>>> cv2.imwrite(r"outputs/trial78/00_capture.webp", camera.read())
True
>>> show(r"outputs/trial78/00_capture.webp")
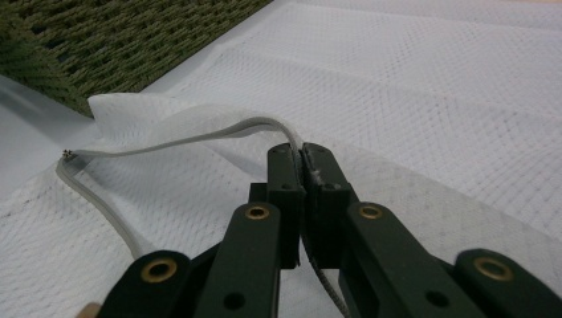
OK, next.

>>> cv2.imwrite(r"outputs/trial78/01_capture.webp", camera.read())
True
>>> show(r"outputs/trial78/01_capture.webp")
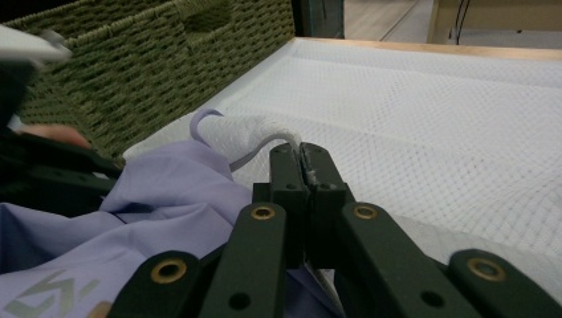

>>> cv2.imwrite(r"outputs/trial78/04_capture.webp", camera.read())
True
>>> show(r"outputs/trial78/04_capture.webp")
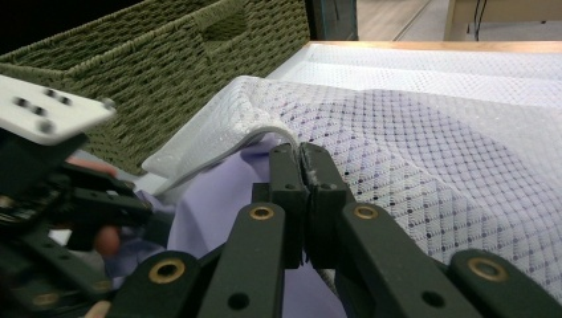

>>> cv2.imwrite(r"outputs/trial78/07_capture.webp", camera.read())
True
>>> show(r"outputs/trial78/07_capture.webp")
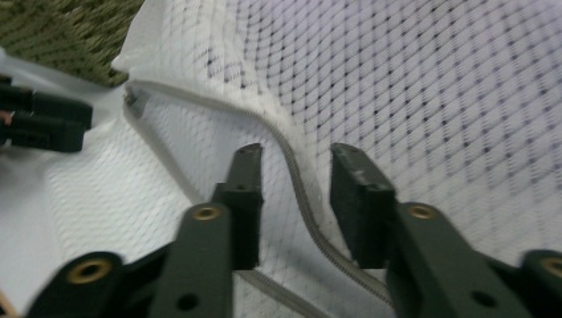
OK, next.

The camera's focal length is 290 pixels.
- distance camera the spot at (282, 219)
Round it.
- The camera is 13 cm from the spot at (282, 219).
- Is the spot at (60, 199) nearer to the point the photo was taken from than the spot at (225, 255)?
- No
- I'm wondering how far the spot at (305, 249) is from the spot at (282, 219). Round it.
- Roughly 2 cm.
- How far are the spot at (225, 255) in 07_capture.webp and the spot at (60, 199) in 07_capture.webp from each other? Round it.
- 19 cm
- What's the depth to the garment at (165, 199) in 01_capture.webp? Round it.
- Approximately 12 cm.
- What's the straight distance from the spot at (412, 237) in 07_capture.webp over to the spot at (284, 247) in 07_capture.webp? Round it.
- Straight line: 7 cm.
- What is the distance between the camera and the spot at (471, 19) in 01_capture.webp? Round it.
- Roughly 118 cm.
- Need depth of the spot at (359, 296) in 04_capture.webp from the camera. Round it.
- 7 cm.
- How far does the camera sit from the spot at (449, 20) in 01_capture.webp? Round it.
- Roughly 123 cm.
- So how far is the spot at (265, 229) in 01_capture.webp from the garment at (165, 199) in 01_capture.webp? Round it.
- About 7 cm, straight-line.
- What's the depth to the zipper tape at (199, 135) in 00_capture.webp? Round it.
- The zipper tape at (199, 135) in 00_capture.webp sits about 19 cm away.
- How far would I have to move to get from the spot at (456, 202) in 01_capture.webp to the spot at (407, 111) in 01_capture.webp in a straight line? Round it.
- I'd say 12 cm.
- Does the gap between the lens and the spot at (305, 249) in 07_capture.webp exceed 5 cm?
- Yes
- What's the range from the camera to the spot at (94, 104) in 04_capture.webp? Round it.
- Around 16 cm.
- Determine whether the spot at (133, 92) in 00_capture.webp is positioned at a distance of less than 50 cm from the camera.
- Yes
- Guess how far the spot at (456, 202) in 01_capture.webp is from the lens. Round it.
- 20 cm or so.
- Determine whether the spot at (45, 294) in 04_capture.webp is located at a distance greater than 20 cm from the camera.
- No
